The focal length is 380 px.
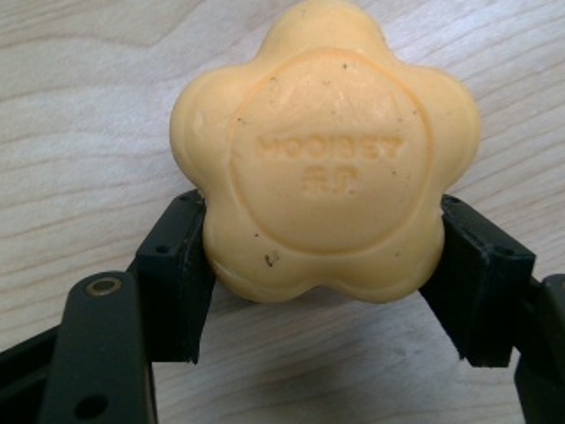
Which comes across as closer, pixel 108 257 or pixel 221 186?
pixel 221 186

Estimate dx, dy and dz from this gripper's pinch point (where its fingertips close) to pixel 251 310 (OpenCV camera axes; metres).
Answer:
(-0.017, 0.027, 0.000)

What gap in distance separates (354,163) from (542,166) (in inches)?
2.96

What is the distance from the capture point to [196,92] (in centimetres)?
6.7

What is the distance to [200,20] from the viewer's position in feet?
0.344

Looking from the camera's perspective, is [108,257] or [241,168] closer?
[241,168]

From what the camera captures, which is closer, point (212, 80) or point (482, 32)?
point (212, 80)

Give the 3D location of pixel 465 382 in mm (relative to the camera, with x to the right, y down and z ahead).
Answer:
(54, 50, 113)

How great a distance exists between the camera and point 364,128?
63 millimetres

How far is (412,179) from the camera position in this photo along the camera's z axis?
65 millimetres

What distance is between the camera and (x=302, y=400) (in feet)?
0.375

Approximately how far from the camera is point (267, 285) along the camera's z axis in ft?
0.223

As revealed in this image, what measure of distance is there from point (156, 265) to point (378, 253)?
0.039m

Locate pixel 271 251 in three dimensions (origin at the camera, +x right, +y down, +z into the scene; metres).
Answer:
(-0.002, 0.007, 0.066)

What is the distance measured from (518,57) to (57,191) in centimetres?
13.5

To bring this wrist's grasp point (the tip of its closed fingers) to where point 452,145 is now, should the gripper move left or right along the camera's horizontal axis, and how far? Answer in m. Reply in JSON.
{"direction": "right", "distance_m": 0.022}

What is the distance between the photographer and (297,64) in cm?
6.3

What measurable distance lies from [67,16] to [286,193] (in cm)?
9.0

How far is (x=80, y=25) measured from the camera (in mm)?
105

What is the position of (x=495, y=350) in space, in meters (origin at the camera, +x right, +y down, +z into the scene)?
(0.040, 0.026, 0.073)

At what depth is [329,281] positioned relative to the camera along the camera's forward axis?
69mm

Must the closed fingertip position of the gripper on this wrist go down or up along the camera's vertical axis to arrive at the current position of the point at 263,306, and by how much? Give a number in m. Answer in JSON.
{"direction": "down", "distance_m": 0.026}

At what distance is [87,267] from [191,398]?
50mm

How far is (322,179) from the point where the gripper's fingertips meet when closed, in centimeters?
4.8

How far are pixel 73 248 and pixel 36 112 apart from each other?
0.133 ft
